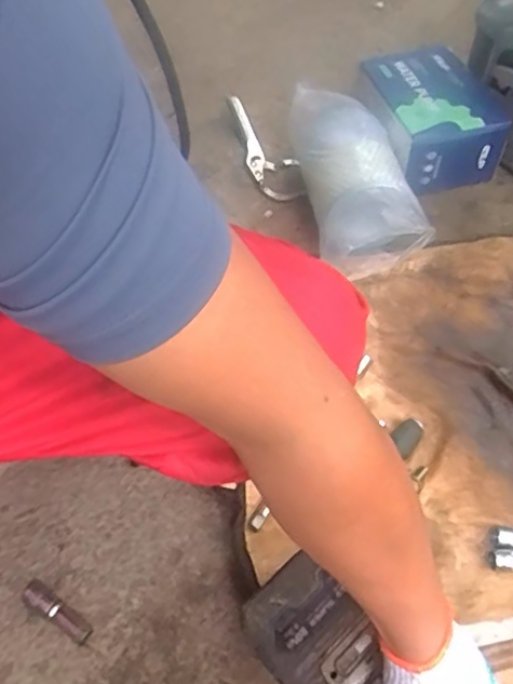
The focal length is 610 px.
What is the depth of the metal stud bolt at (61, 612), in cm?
61.0
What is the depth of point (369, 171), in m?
0.83
